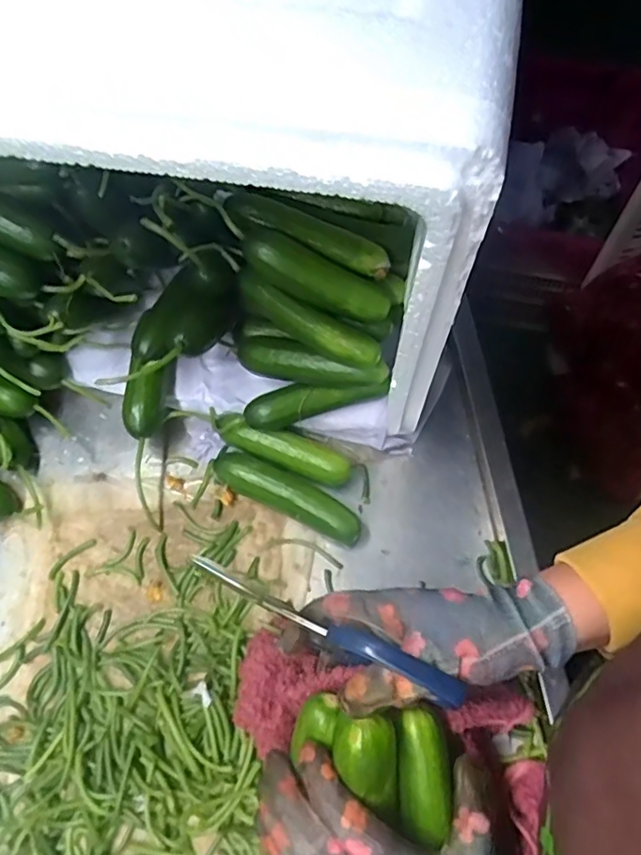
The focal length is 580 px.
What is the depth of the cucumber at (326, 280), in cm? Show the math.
Edge pixels: (242, 241), (386, 317)
True span: about 11.0 cm
Span in the image = sqrt((386 - 242)^2 + (317 - 241)^2) = 163 px
Depth = focal length * true span / span in the image = 580 * 11.0 / 163 = 39.1 cm
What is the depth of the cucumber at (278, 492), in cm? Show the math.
Edge pixels: (213, 460), (362, 533)
True span: about 12.8 cm
Span in the image = sqrt((362 - 213)^2 + (533 - 460)^2) = 166 px
Depth = focal length * true span / span in the image = 580 * 12.8 / 166 = 44.7 cm
